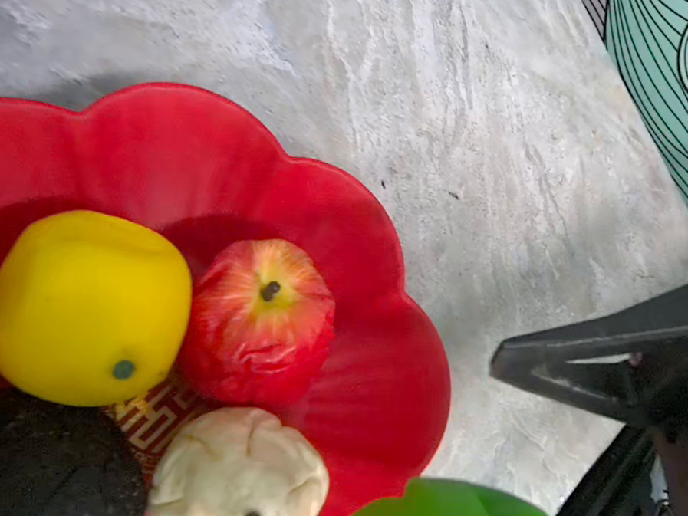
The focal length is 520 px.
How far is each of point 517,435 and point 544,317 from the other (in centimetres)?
9.0

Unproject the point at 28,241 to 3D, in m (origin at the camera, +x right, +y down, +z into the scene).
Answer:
(-0.109, -0.005, 0.205)

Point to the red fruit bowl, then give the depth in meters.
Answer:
(152, 149), 0.259 meters

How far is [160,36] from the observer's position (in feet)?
1.04

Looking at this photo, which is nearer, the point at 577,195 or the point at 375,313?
the point at 375,313

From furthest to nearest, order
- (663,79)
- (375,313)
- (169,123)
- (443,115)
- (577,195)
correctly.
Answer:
1. (663,79)
2. (577,195)
3. (443,115)
4. (375,313)
5. (169,123)

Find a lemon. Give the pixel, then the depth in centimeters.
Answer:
[88,300], 19.1 centimeters

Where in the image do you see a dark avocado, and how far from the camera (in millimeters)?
[49, 508], 187 millimeters

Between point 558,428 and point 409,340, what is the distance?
0.16 meters

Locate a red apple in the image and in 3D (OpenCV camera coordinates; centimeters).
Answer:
[258,321], at (-3.2, 2.4, 21.6)

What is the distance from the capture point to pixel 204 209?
0.28 metres

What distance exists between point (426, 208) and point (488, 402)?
13.2cm

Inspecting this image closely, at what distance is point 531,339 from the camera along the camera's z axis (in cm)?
14.4

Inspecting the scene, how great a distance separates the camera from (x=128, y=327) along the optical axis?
191mm

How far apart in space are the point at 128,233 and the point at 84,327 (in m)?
0.04

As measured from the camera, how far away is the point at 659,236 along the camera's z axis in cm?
47.3

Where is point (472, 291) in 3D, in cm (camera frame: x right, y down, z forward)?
(9.3, 2.3, 35.5)

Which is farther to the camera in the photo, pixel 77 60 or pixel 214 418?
pixel 77 60

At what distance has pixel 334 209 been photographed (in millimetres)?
281

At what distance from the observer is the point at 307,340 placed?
0.719 ft

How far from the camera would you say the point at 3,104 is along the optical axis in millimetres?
223

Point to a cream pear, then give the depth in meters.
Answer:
[236, 492], 0.178 meters
